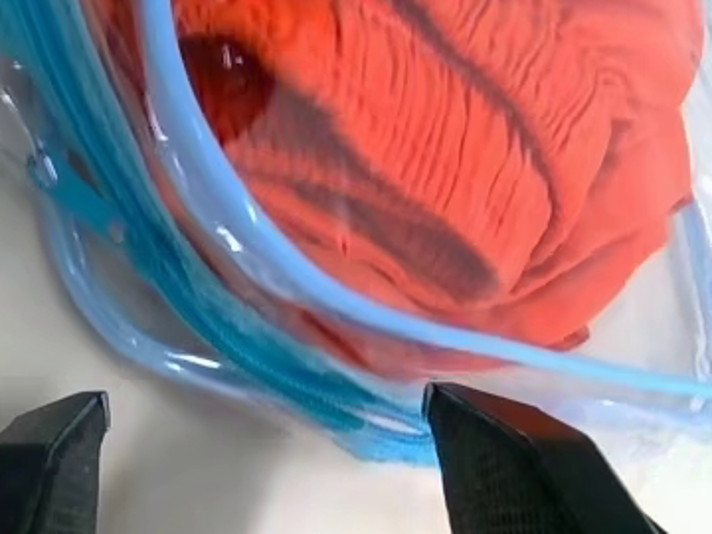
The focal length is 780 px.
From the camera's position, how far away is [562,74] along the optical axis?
146mm

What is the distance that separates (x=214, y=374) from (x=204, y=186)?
0.042 metres

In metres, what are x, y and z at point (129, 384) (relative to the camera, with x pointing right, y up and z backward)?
(-0.036, -0.018, -0.119)

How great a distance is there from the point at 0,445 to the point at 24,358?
0.038 meters

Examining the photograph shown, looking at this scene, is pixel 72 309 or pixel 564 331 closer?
pixel 72 309

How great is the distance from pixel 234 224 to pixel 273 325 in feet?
0.073

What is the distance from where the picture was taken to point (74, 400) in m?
0.098

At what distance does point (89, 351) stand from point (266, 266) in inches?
1.43

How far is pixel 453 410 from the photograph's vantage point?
10.4 cm

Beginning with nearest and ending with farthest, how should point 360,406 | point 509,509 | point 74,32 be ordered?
point 509,509 → point 74,32 → point 360,406

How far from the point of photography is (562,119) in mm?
144

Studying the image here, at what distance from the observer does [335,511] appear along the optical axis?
0.133 m

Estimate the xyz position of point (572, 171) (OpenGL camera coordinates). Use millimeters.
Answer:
(37, 16, -145)

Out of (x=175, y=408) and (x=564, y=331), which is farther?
(x=564, y=331)

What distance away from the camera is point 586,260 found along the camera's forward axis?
153 mm

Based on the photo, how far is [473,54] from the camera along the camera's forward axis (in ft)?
0.429

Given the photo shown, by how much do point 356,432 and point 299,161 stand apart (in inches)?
1.83

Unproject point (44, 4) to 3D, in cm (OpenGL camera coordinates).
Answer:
(-4.2, 3.6, -10.5)

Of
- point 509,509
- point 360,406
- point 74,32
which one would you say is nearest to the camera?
point 509,509

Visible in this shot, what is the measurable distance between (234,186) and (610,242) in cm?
8.9

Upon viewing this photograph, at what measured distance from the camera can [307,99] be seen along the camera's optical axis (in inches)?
4.41

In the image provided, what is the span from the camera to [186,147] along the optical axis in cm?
9.2

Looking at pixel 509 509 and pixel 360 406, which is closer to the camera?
pixel 509 509
